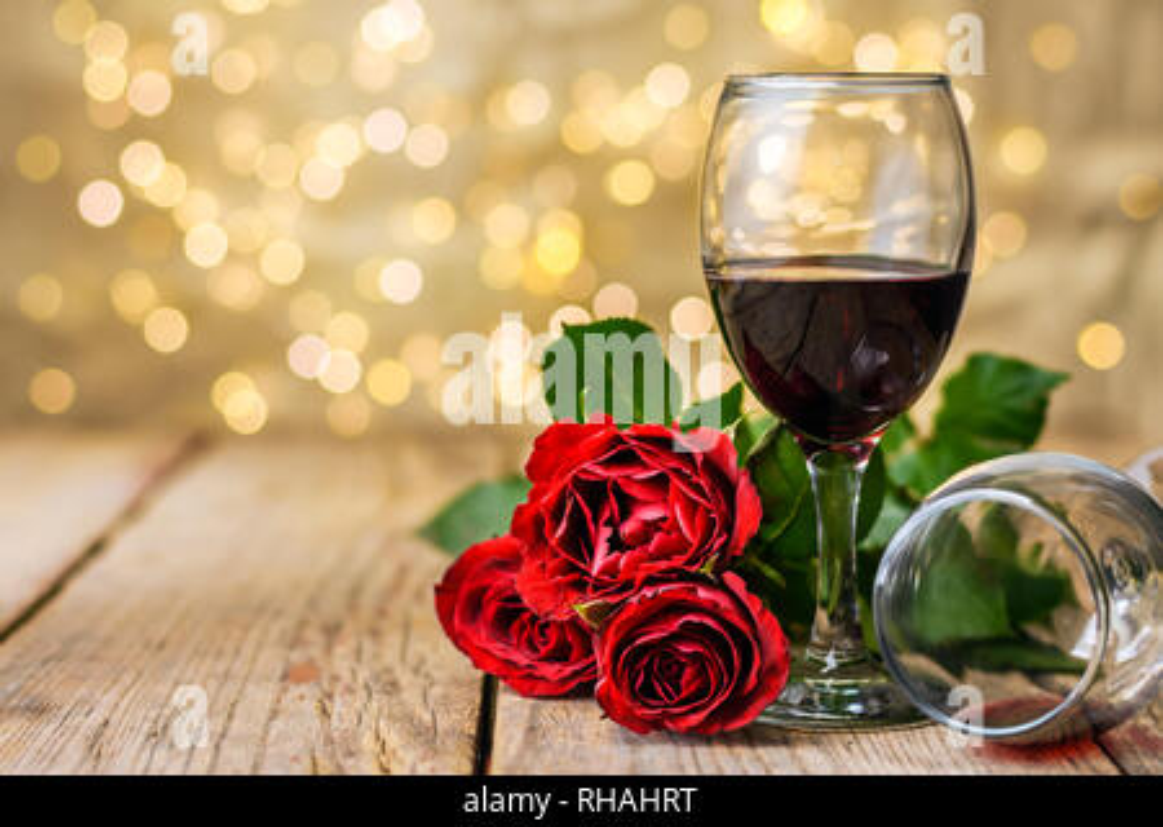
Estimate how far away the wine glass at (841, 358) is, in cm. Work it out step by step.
Edges: (837, 73), (837, 726)
Actual size: about 28.3 cm
Apparent size = 726 - 73 = 653 px
Focal length: about 1540 px
Distance from the camera = focal length * actual size / apparent size = 1540 * 28.3 / 653 = 66.7 cm
